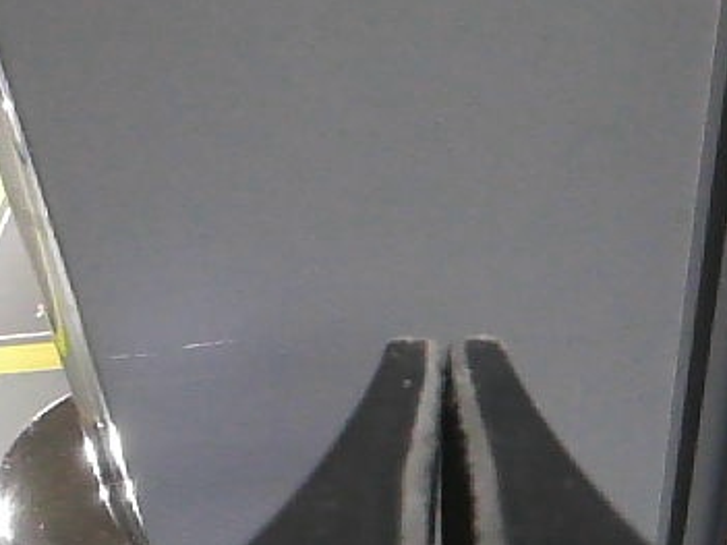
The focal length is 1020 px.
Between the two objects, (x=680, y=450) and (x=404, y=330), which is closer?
(x=404, y=330)

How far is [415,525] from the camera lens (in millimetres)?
82

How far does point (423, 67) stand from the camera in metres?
0.521

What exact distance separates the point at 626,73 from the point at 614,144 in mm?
45

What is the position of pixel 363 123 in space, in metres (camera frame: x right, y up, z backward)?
(0.000, 0.079, -0.541)

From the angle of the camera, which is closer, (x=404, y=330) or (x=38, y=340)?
(x=404, y=330)

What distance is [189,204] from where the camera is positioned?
0.569 m

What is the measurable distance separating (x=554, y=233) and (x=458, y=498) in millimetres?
503

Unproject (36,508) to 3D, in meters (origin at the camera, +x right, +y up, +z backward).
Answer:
(-0.366, -0.263, -1.236)

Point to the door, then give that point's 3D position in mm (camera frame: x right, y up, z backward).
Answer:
[365, 5], at (0, 132, -498)

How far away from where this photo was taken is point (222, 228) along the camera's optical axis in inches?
22.87

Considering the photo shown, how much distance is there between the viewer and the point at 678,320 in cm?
63.5

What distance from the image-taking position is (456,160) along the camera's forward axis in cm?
55.7

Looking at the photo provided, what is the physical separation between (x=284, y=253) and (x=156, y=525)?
0.242 m

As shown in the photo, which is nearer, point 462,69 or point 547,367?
point 462,69

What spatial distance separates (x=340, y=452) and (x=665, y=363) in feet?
1.974

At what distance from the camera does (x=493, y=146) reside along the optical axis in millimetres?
551

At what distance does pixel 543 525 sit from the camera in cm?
8.0
